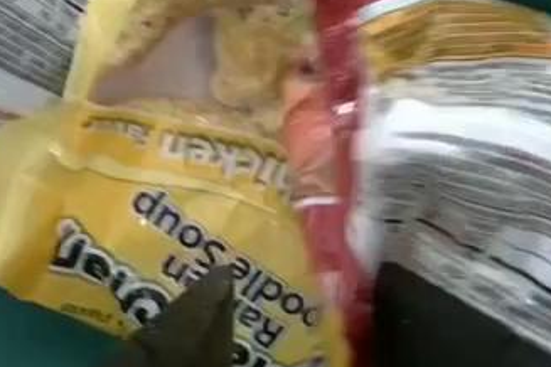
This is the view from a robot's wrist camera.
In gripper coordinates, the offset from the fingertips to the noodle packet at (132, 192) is 0.043 meters left, 0.005 meters up and 0.039 meters forward.
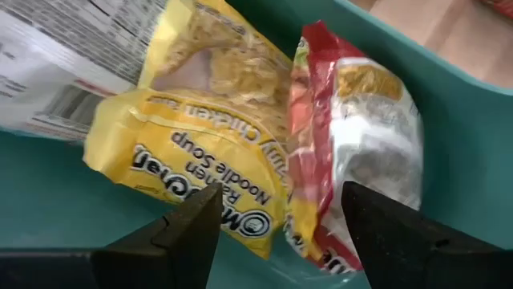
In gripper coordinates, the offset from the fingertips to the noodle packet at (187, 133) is 0.050 meters left, 0.012 meters up and 0.043 meters forward.
